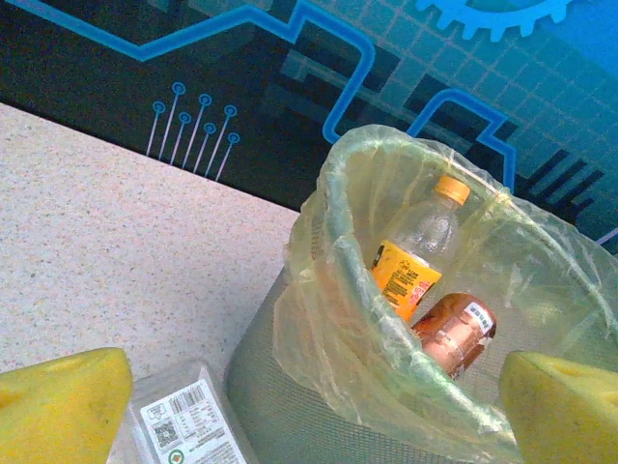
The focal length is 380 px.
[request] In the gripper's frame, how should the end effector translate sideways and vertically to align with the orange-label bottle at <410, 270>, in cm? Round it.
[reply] Shift 8cm to the right and 11cm down.
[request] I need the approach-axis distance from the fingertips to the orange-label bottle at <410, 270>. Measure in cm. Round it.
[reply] Something like 21cm.
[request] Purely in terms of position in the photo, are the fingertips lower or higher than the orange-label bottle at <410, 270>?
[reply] The fingertips are lower in the photo.
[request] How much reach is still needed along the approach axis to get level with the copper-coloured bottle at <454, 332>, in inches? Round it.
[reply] 7in along the approach axis.
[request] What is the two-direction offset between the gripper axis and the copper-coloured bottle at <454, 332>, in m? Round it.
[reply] Shift 0.12m to the right and 0.15m down.
